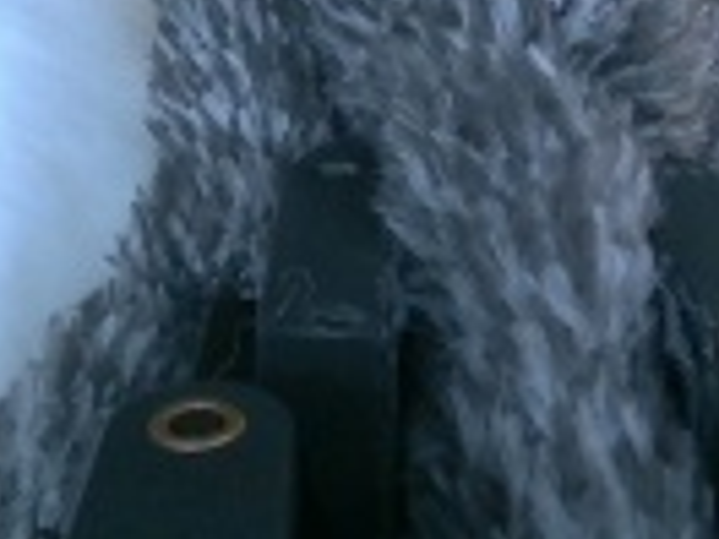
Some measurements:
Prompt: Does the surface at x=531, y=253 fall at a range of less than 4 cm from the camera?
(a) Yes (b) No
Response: b

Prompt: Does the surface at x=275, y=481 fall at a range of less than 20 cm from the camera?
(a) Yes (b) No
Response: a

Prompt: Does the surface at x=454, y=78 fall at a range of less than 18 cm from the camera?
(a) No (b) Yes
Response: b

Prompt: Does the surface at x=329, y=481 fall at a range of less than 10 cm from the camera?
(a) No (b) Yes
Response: b

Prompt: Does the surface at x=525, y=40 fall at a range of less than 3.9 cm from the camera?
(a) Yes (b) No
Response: b

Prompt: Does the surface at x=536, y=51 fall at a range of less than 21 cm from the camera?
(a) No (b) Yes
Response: b

